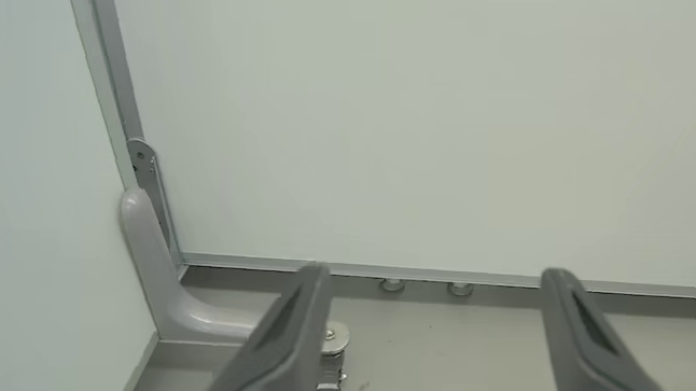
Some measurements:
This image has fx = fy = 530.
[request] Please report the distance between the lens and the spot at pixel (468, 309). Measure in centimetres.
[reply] 74.0 cm
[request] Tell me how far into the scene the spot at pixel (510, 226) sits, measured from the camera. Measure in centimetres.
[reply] 64.3 cm
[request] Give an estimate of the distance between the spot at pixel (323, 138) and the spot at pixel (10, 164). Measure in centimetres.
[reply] 30.6 cm
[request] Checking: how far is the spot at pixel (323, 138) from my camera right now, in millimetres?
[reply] 602 mm
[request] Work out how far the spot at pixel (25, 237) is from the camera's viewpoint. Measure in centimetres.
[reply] 38.5 cm
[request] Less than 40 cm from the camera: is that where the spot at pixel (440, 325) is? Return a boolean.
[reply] false
